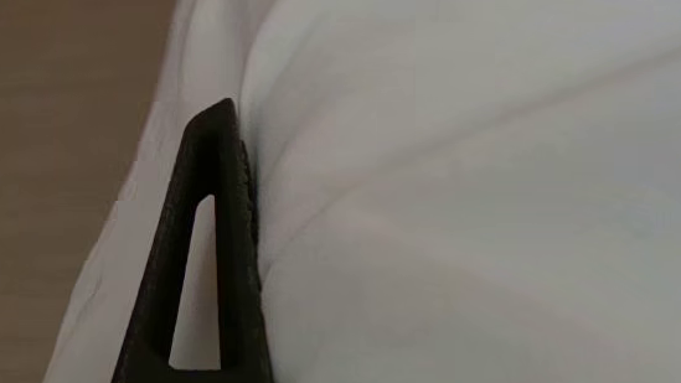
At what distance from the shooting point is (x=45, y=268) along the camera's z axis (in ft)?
3.375

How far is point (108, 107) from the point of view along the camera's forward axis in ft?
3.967

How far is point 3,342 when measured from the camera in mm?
963

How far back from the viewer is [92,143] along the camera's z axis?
1.167 metres

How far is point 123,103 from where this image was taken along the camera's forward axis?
1214 millimetres

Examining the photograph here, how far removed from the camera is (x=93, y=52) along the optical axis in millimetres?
1298

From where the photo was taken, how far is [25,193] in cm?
111.6

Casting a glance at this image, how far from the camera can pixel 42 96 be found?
1245 mm
